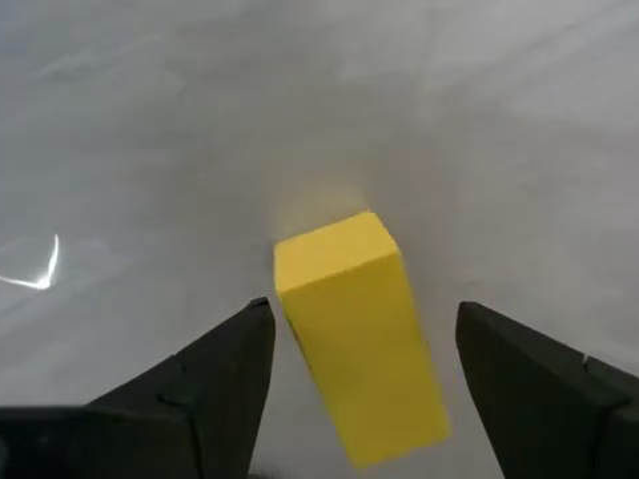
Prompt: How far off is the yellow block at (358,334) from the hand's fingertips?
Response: 0.011 metres

